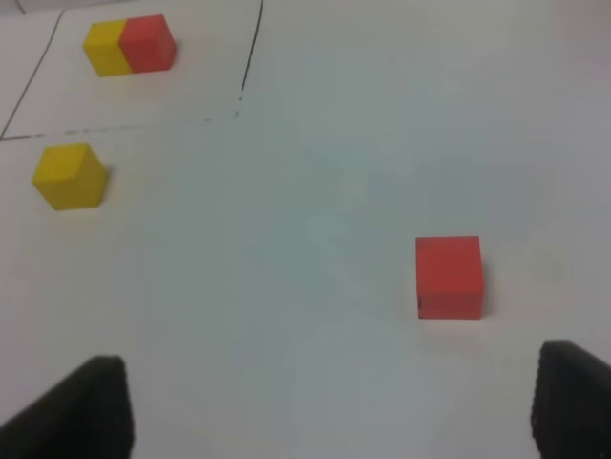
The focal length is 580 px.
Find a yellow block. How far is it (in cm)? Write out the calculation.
Pixel: (105, 53)
Endpoints: (103, 22), (109, 76)
Span in pixels = sqrt((109 - 103)**2 + (76 - 22)**2) = 54 px
Real span ~ 5.2 cm
Depth = focal length * real span / span in pixels = 580 * 5.2 / 54 = 55.9 cm
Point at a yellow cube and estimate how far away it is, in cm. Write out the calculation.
Pixel: (71, 177)
Endpoints: (67, 144), (72, 207)
Span in pixels = sqrt((72 - 67)**2 + (207 - 144)**2) = 63 px
Real span ~ 5.1 cm
Depth = focal length * real span / span in pixels = 580 * 5.1 / 63 = 47.0 cm
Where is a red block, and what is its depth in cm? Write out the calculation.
Pixel: (449, 262)
Endpoints: (450, 237), (450, 319)
Span in pixels = 319 - 237 = 82 px
Real span ~ 5.2 cm
Depth = focal length * real span / span in pixels = 580 * 5.2 / 82 = 36.8 cm
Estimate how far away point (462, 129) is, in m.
0.48
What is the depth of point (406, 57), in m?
0.55
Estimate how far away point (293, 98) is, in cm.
53.3
